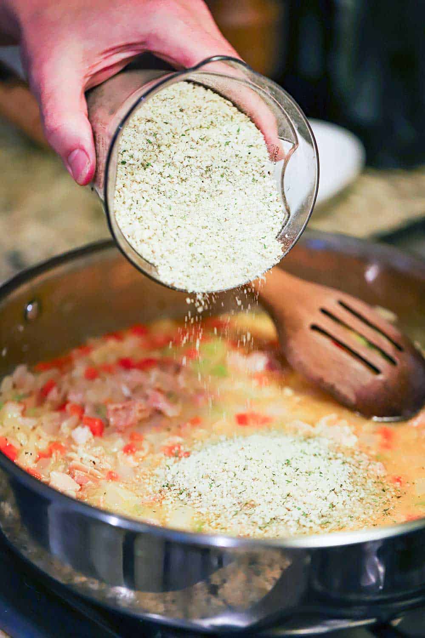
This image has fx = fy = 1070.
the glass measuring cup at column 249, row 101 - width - 10.0 cm
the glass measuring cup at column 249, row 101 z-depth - 47.4 cm
